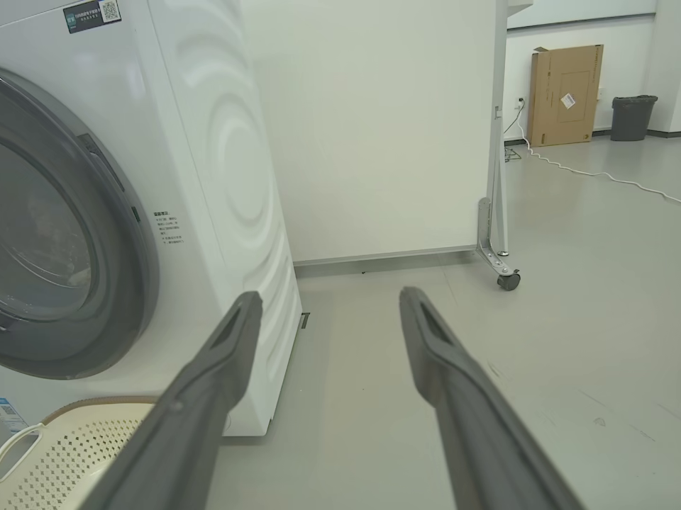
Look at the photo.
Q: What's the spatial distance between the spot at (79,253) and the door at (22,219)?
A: About 0.110 meters apart.
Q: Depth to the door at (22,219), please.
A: The camera is 0.555 meters from the door at (22,219).
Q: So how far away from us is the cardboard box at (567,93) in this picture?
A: I'd estimate 2.667 meters.
